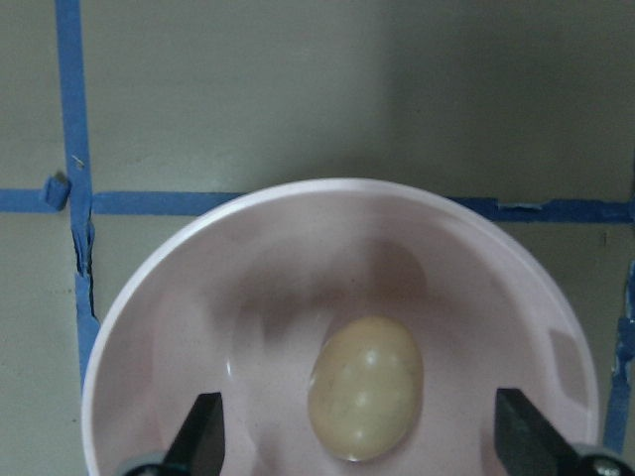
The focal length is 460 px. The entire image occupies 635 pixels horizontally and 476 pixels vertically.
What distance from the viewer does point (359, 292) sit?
0.628 feet

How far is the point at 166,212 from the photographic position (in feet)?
0.632

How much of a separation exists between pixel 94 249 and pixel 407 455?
15.7cm

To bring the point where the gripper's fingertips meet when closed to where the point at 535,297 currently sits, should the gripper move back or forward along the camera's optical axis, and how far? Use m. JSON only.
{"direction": "back", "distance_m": 0.027}

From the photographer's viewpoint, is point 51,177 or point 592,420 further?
point 51,177

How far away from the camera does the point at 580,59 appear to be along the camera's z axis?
0.601 ft

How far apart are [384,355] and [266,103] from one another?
0.357 feet

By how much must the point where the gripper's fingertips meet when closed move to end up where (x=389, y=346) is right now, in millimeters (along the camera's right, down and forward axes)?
(13, -18, 10)

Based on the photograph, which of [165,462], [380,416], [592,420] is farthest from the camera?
[380,416]

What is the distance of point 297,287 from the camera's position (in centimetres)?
19.1

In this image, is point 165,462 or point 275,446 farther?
point 275,446

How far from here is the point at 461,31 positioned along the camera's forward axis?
0.595 feet

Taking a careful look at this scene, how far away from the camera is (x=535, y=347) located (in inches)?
5.78

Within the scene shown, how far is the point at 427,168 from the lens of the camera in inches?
7.48

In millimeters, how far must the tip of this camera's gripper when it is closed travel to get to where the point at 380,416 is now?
13

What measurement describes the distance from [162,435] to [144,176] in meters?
0.101

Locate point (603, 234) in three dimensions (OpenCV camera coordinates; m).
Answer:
(0.120, -0.001, 0.194)

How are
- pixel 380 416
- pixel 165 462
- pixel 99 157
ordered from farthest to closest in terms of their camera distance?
pixel 99 157, pixel 380 416, pixel 165 462

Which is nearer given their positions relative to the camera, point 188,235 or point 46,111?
point 188,235

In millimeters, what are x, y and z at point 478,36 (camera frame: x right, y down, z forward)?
(62, -80, 182)

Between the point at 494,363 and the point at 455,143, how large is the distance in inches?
3.45

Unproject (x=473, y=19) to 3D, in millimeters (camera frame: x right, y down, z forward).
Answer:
(60, -86, 181)

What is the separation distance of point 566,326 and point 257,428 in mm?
130

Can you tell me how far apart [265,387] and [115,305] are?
0.088 m

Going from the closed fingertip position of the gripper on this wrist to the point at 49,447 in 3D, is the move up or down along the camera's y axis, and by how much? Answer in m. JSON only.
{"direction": "down", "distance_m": 0.038}

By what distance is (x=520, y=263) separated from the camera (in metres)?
0.125

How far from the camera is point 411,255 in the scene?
0.578 ft
